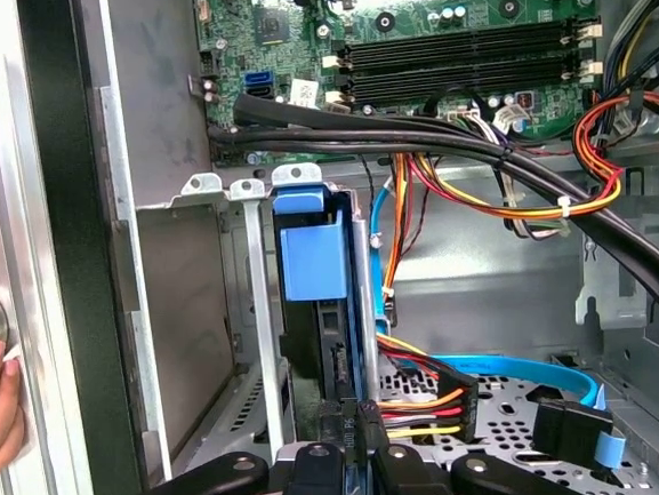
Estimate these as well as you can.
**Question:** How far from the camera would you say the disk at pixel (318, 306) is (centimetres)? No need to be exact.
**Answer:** 16

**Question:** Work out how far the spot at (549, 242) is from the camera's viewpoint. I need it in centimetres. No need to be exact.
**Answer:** 31

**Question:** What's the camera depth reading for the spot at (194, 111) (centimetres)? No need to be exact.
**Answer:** 28

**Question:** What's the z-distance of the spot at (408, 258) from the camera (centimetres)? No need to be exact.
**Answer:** 31

